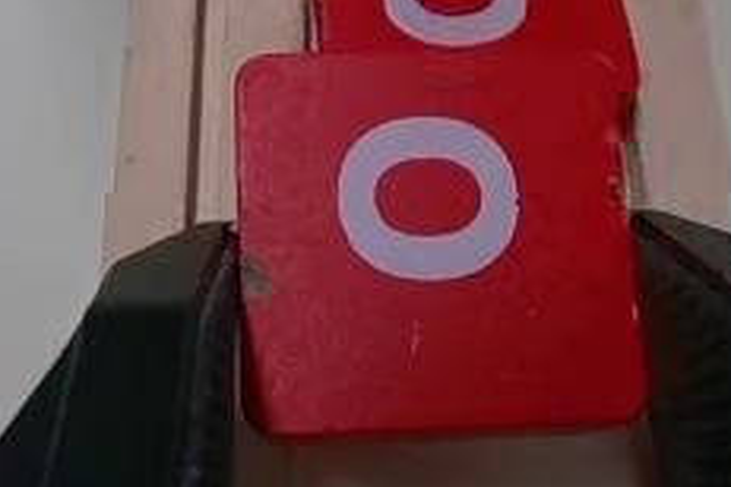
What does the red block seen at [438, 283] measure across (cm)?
Probably around 2.8 cm.

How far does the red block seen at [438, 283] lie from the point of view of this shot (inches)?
3.5 in.

